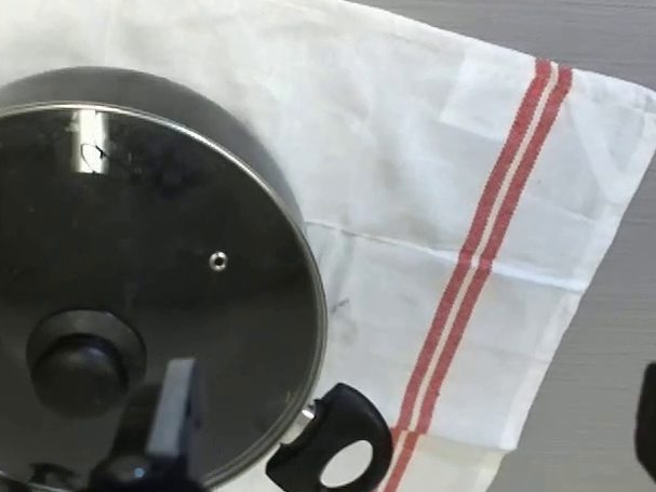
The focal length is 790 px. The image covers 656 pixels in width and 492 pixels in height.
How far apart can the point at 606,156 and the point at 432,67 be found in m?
0.13

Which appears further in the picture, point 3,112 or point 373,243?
point 373,243

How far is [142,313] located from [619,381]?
0.37m

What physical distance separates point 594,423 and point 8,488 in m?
0.57

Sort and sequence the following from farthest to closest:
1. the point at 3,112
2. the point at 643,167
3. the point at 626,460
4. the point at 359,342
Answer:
the point at 626,460 → the point at 359,342 → the point at 643,167 → the point at 3,112

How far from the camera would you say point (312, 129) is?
489 millimetres

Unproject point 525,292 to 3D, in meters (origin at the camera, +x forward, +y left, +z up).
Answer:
(0.550, -0.134, -0.032)

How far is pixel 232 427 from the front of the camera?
0.42 meters

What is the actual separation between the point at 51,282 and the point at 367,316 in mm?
237

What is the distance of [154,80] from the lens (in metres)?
0.42

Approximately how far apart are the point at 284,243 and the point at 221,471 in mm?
141

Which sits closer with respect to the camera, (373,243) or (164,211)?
(164,211)

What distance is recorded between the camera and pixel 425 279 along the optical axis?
1.771 feet

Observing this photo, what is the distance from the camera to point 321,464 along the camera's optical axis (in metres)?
0.46

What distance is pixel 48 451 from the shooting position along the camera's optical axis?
0.43 m

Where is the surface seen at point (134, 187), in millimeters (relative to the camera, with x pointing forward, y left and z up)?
(368, 91, 27)

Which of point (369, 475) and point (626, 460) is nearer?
point (369, 475)

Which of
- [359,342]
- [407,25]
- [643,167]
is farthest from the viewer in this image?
[359,342]

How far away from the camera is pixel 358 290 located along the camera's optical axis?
21.34 inches

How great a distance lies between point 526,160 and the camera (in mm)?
509

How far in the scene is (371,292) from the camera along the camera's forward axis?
54.3 centimetres

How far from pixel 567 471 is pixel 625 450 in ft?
0.15

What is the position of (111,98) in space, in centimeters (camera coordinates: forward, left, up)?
(36.8, 10.1, 6.8)
